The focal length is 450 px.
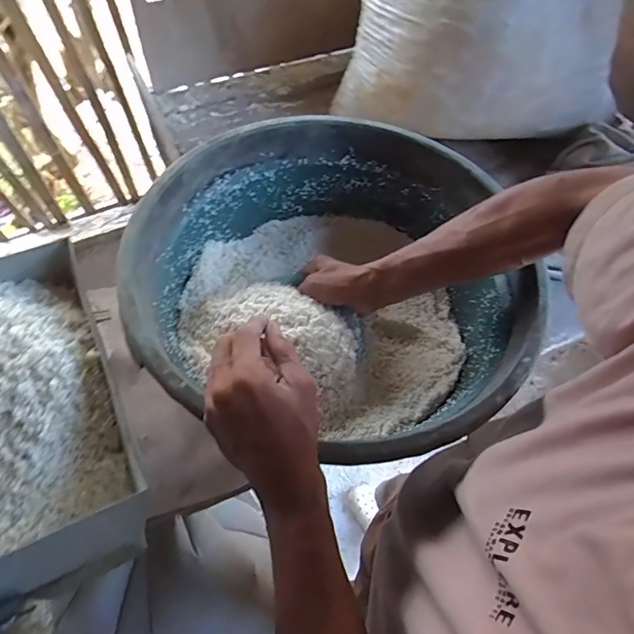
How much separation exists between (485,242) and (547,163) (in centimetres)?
56.0

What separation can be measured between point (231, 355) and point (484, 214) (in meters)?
0.28

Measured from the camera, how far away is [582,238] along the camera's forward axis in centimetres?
36.1

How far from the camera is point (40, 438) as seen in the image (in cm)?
31.7

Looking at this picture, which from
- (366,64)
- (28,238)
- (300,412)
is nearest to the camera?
(300,412)

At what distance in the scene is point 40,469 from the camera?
0.32 meters

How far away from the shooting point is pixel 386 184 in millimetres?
620

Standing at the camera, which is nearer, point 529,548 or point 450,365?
point 529,548

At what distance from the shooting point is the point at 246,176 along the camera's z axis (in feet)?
1.94

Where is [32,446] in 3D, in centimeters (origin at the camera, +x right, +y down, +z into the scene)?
(-19.9, 9.1, 31.6)

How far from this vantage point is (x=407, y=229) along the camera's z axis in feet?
2.10

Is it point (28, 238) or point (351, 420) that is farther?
point (28, 238)

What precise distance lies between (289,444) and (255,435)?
0.083 feet

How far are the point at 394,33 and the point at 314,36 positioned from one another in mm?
286

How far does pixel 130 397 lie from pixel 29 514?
20.7 centimetres

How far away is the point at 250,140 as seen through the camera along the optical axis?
1.874ft

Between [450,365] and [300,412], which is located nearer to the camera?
[300,412]

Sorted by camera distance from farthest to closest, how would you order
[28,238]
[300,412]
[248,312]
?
[28,238] → [248,312] → [300,412]

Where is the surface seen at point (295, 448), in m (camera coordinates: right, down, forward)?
(-0.015, 0.093, 0.320)

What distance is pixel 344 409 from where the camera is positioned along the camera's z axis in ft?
1.61

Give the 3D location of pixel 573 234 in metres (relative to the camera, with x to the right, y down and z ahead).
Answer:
(0.210, -0.068, 0.370)

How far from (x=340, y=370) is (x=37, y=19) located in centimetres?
112.2

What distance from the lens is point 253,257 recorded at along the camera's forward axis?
63.8 centimetres
